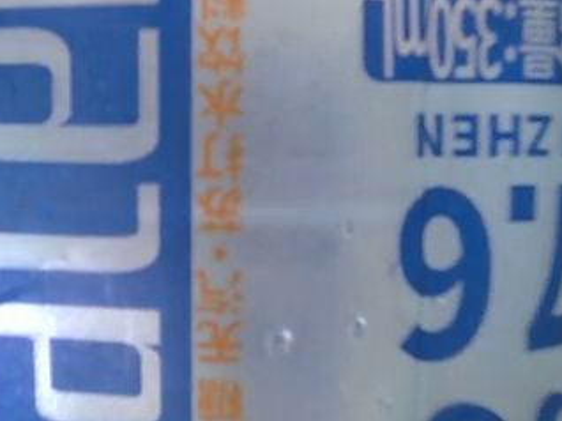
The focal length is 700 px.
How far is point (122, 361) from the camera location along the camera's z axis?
0.051m

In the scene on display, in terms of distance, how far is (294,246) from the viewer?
0.176ft

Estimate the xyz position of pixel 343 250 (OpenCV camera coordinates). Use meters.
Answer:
(0.005, 0.003, 0.054)

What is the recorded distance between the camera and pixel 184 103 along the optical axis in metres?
0.052

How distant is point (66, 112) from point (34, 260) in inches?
0.45

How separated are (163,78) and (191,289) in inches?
0.63

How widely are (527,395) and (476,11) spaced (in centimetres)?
3.1

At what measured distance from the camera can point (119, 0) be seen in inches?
2.02

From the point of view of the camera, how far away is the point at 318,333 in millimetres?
54

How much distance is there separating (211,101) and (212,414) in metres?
0.023

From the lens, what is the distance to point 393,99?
5.5 centimetres

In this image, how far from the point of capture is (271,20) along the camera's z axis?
53 millimetres

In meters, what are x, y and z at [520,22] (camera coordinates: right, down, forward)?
(0.019, -0.015, 0.057)

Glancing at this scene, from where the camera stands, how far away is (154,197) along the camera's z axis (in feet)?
0.171

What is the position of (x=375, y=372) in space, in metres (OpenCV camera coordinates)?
(0.007, 0.012, 0.054)

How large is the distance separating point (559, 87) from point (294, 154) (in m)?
0.023

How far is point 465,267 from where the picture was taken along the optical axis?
0.056 m
